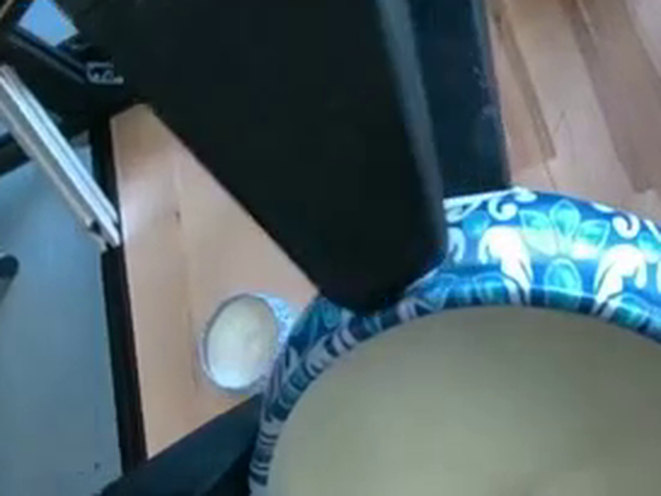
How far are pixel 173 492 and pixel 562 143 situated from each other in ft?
1.35

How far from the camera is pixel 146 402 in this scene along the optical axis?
1.818 ft

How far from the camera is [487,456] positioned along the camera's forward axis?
0.09m

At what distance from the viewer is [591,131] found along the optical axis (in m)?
0.44

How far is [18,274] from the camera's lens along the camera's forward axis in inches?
79.10

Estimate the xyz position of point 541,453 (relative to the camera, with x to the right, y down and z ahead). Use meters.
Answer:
(0.025, 0.024, 0.089)

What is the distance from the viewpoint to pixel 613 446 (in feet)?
0.28

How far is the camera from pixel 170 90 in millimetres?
83

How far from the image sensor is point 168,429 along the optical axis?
53.8cm

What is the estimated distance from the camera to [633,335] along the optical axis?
77mm

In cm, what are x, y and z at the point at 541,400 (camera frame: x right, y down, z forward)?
(2.4, 1.7, 8.6)

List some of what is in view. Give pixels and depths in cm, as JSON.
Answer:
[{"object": "blue patterned bowl", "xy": [533, 470], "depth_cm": 9.0}]

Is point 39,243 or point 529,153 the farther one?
point 39,243

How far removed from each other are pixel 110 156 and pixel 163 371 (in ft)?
0.61

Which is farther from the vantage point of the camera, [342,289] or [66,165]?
[66,165]

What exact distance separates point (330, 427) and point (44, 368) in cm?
191.2

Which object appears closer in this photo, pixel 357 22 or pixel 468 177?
pixel 357 22
